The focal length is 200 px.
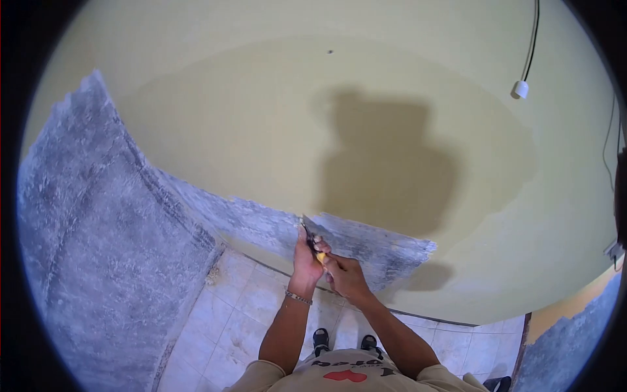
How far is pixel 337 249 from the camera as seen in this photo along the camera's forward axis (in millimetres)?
618

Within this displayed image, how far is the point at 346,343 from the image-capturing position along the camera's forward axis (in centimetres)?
120.6

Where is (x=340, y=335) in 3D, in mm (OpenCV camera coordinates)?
(122, 1053, 1265)

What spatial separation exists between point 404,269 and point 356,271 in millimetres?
257

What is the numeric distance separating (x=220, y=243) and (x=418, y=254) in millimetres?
1674

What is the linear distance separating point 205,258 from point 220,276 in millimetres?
244

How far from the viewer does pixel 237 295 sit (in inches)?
58.90

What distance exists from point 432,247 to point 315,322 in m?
1.29

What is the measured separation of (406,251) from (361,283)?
0.17 m

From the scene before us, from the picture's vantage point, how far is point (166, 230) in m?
1.04

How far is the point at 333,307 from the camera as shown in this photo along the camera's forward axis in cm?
137.7

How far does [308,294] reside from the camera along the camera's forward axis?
1.326ft

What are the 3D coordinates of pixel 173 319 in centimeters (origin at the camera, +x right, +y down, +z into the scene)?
(-133.2, 107.6, 113.8)

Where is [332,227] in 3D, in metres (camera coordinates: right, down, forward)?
(0.020, 0.075, 0.505)

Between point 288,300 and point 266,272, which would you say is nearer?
point 288,300

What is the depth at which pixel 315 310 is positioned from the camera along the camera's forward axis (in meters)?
1.36

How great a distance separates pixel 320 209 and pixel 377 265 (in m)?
0.30

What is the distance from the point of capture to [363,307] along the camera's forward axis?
357 millimetres

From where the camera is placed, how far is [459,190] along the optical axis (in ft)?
0.83
